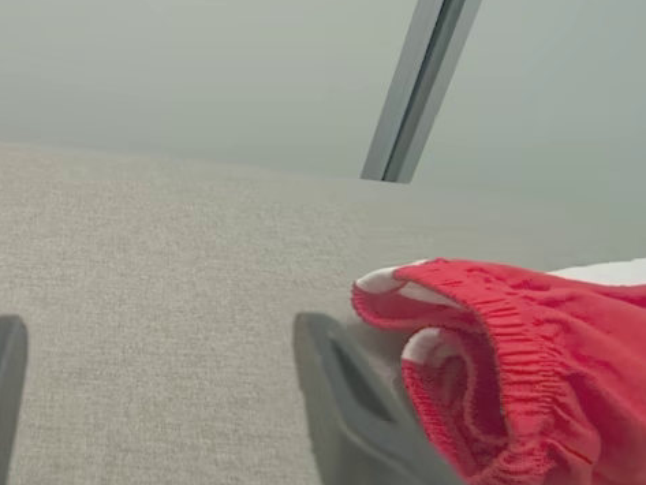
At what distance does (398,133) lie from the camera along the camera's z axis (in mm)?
836

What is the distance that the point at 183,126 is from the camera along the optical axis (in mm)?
735

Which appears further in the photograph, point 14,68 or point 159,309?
point 14,68

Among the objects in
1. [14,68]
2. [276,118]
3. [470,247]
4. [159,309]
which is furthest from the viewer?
[276,118]

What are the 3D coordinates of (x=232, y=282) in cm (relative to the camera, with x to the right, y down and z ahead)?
(-4.3, 1.9, 32.0)

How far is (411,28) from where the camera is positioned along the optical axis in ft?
2.51

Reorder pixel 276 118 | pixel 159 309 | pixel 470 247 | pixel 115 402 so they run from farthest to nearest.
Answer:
pixel 276 118 > pixel 470 247 > pixel 159 309 > pixel 115 402

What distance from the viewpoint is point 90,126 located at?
70.1 cm

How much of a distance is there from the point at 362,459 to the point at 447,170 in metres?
0.82

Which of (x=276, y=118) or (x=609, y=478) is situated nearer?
(x=609, y=478)

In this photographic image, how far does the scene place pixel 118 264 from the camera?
0.31 metres

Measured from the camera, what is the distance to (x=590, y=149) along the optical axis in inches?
35.74

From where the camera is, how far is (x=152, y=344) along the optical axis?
0.27 meters

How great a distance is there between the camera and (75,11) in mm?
642

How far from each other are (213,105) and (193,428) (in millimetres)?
550

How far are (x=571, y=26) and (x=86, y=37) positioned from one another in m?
0.53

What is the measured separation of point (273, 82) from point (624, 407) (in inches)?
22.43

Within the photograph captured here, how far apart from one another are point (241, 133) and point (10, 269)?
1.631 feet

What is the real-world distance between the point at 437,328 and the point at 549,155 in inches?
26.32

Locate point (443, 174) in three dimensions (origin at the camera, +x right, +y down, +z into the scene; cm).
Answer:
(13.9, -8.2, 87.7)

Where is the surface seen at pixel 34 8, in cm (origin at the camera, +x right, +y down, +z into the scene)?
(-28.0, -23.2, 62.8)

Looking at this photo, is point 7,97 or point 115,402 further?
point 7,97

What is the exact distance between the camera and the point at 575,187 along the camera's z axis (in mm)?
925
